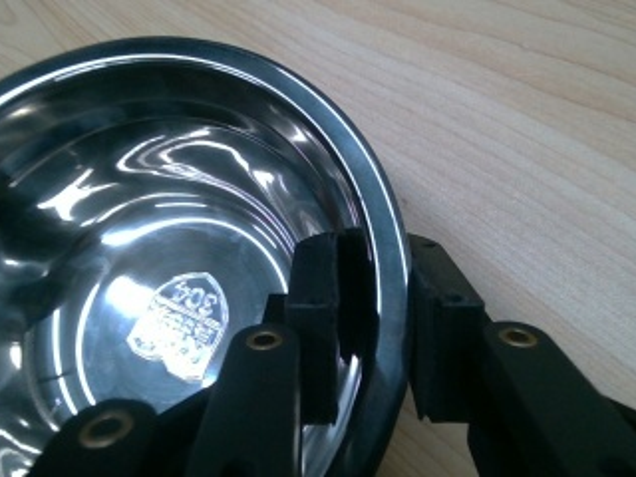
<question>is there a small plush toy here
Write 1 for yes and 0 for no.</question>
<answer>0</answer>
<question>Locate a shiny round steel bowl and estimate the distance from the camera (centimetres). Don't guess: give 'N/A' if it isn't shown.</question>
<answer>(88, 247), 12.8 cm</answer>
